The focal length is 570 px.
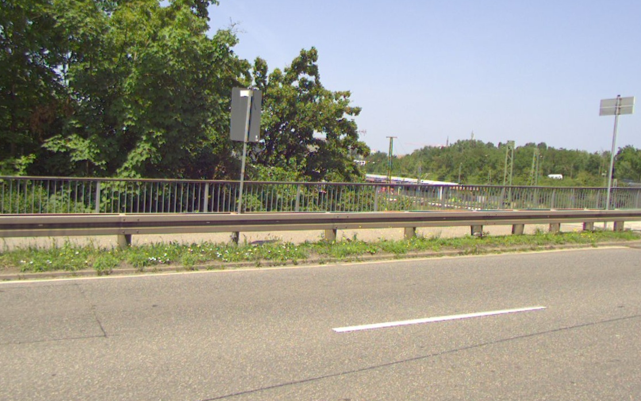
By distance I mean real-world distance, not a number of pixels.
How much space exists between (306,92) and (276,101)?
2.29 meters

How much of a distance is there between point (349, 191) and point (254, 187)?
3.36 meters

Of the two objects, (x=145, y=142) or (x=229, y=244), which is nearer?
(x=229, y=244)

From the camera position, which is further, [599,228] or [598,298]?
[599,228]

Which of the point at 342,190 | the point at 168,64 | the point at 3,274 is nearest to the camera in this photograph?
the point at 3,274

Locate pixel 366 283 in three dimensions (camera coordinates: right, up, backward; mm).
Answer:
(606, -1081, -7904)

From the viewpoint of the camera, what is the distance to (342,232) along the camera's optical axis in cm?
1254

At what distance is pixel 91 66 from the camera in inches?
521

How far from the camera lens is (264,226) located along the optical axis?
996 cm

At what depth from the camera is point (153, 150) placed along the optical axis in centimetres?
1248

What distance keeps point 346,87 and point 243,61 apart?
20.8 feet

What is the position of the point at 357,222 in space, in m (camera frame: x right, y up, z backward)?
(0.67, -0.40, -11.07)

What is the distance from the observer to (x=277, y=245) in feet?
32.4

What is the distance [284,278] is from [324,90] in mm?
12503

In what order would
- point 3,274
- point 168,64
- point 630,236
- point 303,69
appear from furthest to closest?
point 303,69
point 630,236
point 168,64
point 3,274

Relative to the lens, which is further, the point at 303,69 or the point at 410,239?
the point at 303,69

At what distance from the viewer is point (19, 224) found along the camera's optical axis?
25.8ft

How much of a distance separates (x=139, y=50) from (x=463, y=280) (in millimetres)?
8137

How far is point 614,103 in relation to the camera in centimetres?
1551

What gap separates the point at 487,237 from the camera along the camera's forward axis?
12894 millimetres

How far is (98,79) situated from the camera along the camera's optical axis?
12.1 m

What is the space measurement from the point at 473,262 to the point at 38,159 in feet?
36.0

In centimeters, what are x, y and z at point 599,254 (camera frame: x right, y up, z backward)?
(554, -102, -1210)
